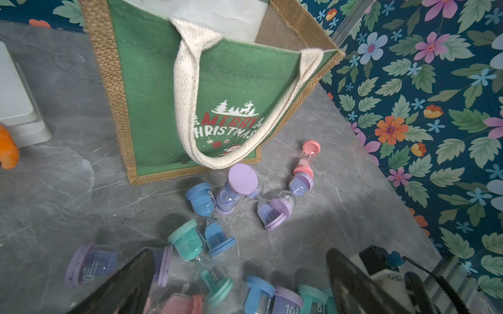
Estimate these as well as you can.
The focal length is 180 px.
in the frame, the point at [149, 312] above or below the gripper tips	Below.
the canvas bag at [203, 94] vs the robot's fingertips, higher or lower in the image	Higher.
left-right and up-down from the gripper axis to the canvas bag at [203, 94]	39 millimeters left and 62 millimeters up.
